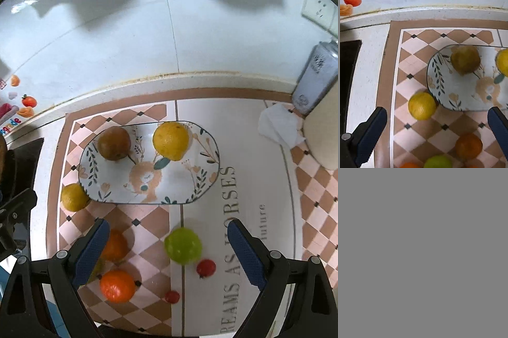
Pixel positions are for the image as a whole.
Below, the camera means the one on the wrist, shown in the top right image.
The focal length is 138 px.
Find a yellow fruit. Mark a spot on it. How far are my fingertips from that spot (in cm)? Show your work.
Where the fingertips would meet: at (436, 105), depth ≈ 13.1 cm
Yellow fruit: at (421, 106), depth ≈ 25.4 cm
Ahead = object depth - fingertip depth = 25.4 - 13.1 = 12.3 cm
Right of the fingertips ≈ -2.8 cm
Down from the fingertips ≈ 3.5 cm
Total distance = √(ahead² + right² + down²) = √(12.3² + (-2.8)² + 3.5²) = 13.1 cm
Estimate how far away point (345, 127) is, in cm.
28.1
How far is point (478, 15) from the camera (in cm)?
38.0
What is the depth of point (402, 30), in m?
0.39
